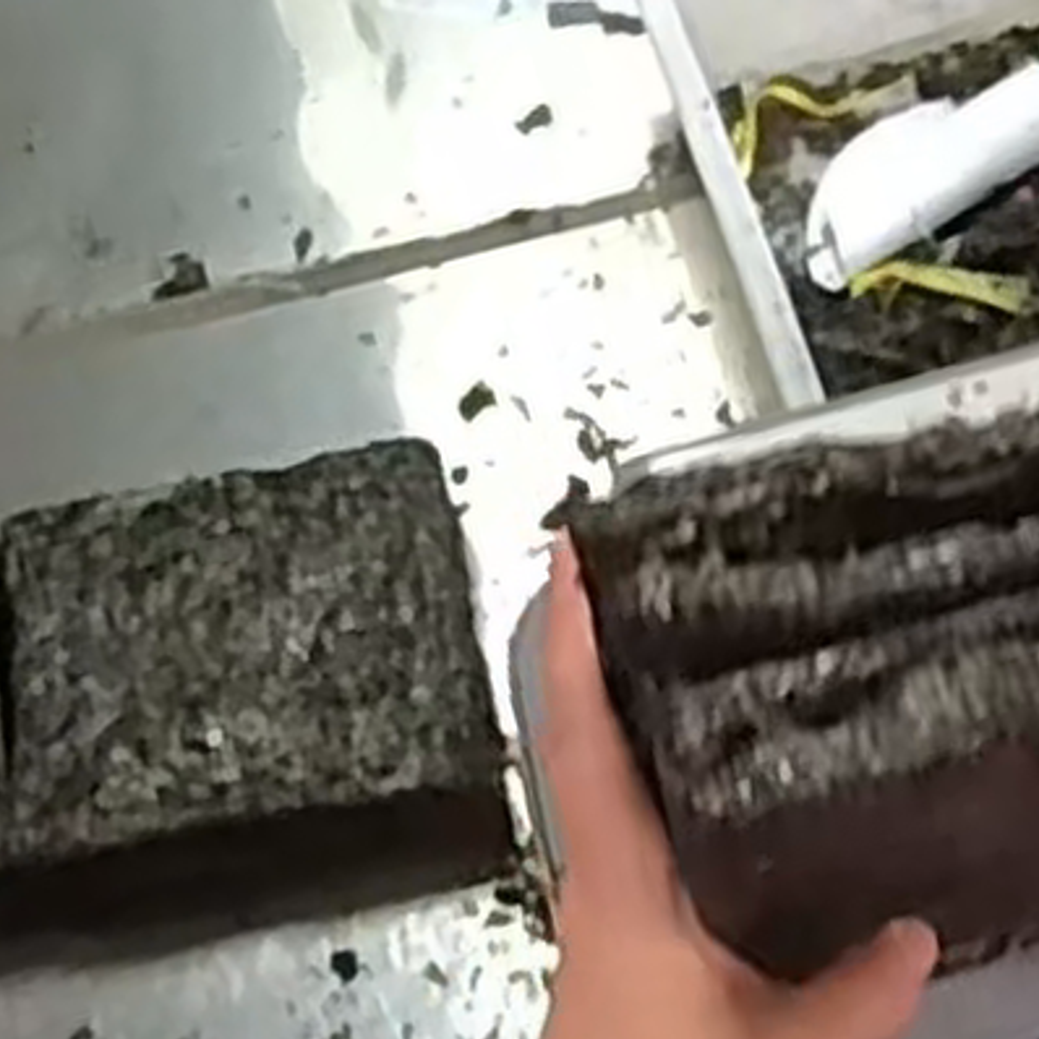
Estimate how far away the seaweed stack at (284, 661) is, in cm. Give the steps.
Edge pixels: (8, 664), (486, 664)
Physical size ≈ 21.4 cm
Apparent size = 486 - 8 = 478 px
Focal length ≈ 1900 px
Depth = focal length · physical size / apparent size = 1900 · 21.4 / 478 = 85.1 cm
